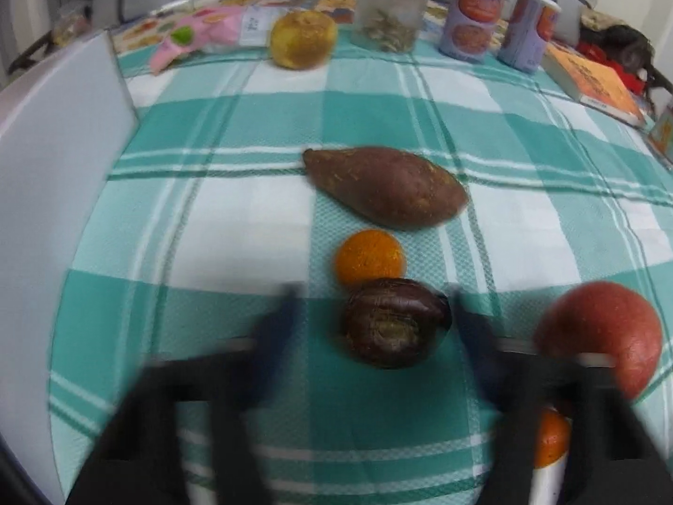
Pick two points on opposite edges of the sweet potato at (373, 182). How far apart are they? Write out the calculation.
Real span ≈ 9.3 cm
Endpoints: (302, 160), (462, 210)
Span in the image = √((462 − 302)² + (210 − 160)²) = 168 px
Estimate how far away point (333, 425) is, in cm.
9.7
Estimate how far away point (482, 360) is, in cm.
7.8
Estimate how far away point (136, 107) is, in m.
0.208
